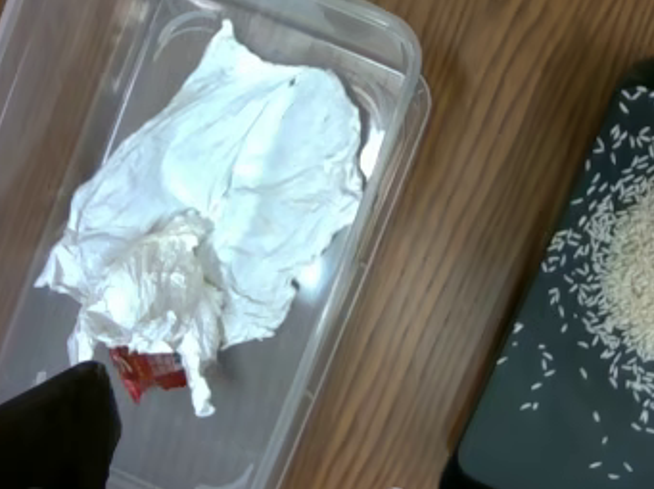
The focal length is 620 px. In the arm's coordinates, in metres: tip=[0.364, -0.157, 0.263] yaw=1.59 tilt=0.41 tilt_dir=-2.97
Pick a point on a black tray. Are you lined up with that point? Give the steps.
Black tray: at (520, 472)
Going straight down, the gripper lands at: (444, 219)
Gap right in the image ≈ 0.045 m
Gap up in the image ≈ -0.149 m
Image right, in the arm's axes = (cos(yaw), sin(yaw)) = (cos(1.59), sin(1.59)) = (-0.019, 1.000)
Image up, in the arm's axes = (-sin(yaw), cos(yaw)) = (-1.000, -0.019)
Move = gap right * image right + gap up * image up = 0.045 * (-0.019, 1.000) + (-0.149) * (-1.000, -0.019) = (0.148, 0.048) m
New position = tip + move = (0.364, -0.157) + (0.148, 0.048) = (0.512, -0.109) m
Length of the move = sqrt(0.148^2 + 0.048^2) = 0.156 m
Lined up (within 0.02 m)? 0.156 >= 0.02, so no
